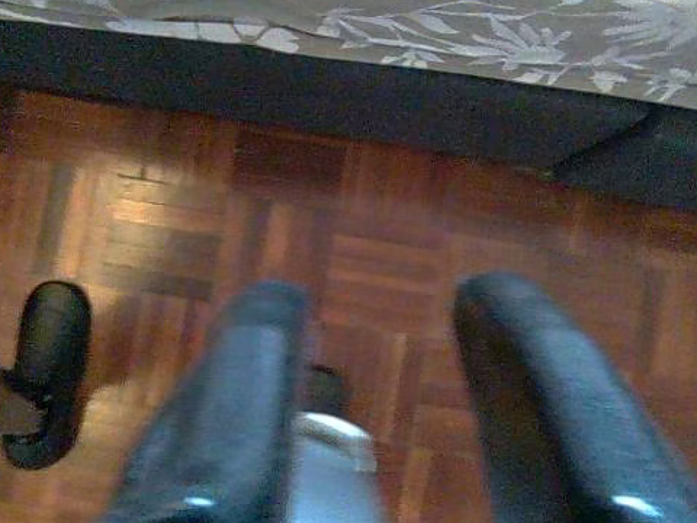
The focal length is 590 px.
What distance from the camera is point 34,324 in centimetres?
62.7

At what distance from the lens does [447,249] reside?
2.368 ft

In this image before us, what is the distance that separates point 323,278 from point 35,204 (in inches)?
13.33

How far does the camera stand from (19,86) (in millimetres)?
658

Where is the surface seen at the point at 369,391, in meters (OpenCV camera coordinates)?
(0.026, 0.157, 0.704)

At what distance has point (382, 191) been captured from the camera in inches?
27.91

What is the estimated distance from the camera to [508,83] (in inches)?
18.74

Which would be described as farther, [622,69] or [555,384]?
[622,69]

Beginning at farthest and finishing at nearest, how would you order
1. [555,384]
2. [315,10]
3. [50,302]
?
[50,302], [315,10], [555,384]

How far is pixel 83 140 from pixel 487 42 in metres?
0.47

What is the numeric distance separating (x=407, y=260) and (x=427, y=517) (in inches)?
12.48

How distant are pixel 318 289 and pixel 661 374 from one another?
460mm

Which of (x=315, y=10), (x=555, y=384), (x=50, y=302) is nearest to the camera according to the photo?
(x=555, y=384)

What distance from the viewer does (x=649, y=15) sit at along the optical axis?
1.179ft

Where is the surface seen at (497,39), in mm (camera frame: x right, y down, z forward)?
(106, -157, 409)

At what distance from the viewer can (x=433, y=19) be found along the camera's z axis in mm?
392

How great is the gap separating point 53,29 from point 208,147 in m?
0.22

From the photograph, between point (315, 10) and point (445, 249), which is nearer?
point (315, 10)

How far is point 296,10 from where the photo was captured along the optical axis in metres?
0.40

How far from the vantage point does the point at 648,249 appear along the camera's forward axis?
0.75 metres

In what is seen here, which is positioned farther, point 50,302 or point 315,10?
point 50,302

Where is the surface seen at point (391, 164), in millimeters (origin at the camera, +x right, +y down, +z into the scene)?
(53, -118, 709)

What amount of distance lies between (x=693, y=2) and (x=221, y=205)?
50.0 centimetres
